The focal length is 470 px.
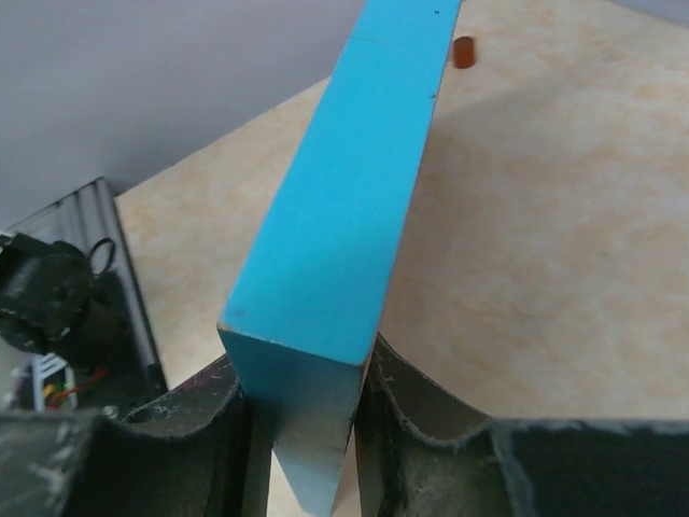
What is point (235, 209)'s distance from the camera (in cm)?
56.1

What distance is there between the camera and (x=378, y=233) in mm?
70

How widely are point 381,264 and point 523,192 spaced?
0.446 metres

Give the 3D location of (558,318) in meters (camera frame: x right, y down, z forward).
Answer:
(0.175, 0.049, 0.387)

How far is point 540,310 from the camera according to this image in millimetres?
394

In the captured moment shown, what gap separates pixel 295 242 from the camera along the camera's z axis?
0.070 m

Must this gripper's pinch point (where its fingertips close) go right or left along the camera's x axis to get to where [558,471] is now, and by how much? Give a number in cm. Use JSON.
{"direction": "right", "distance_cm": 2.4}

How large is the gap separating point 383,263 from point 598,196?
45.1 cm

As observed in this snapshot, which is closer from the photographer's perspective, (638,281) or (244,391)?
(244,391)

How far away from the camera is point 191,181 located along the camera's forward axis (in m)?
0.616

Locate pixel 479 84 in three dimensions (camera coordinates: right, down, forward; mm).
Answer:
(170, -219, 591)

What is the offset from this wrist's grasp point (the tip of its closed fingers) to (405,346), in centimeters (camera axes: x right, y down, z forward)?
(6.1, 5.4, 25.6)

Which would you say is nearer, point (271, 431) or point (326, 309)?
point (326, 309)

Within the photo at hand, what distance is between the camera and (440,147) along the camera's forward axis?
0.541m

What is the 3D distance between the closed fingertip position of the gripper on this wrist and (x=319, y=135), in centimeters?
8.0

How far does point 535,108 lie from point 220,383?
1.800 ft

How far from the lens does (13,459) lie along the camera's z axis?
1.21 inches

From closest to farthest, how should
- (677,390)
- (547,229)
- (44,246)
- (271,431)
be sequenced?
(271,431) → (677,390) → (44,246) → (547,229)

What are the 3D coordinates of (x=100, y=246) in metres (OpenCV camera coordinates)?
(-0.308, -0.016, 0.576)

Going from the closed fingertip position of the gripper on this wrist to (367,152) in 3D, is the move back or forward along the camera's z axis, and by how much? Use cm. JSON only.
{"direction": "back", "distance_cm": 7.0}

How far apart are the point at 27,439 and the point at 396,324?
0.396 m

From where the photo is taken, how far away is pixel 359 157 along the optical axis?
0.078 metres

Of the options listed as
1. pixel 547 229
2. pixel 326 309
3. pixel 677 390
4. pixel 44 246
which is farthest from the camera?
pixel 547 229

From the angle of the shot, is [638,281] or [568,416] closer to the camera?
[568,416]

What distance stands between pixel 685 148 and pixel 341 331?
52.6cm

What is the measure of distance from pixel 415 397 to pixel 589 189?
0.443m

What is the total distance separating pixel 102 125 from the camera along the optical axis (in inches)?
24.80
